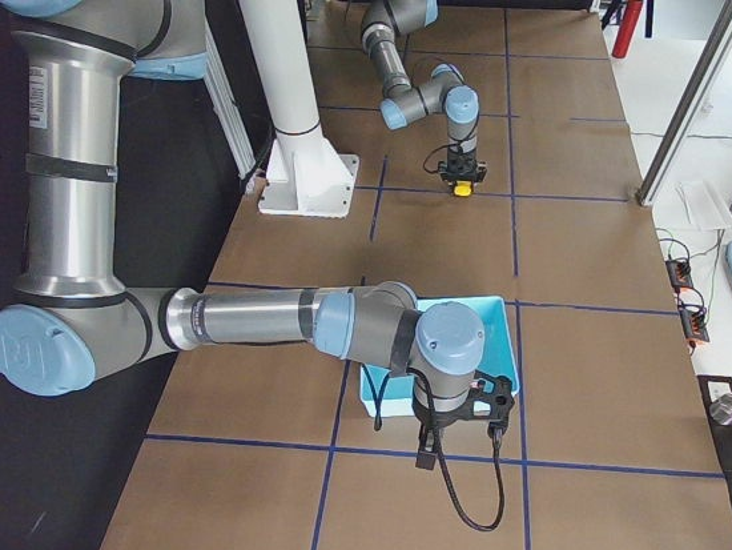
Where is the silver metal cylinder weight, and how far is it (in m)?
(728, 408), 1.091 m
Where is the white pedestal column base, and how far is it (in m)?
(305, 173), 1.373 m
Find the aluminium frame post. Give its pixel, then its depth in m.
(731, 20), 1.016 m
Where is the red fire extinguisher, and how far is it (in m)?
(627, 24), 2.014 m
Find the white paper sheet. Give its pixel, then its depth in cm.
(704, 211), 156.4 cm
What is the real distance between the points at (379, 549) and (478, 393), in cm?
45.2
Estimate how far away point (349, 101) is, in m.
1.74
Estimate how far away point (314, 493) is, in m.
0.97
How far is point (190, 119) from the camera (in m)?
1.30
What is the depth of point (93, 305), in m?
0.59
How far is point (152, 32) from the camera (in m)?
0.60
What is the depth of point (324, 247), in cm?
134.4
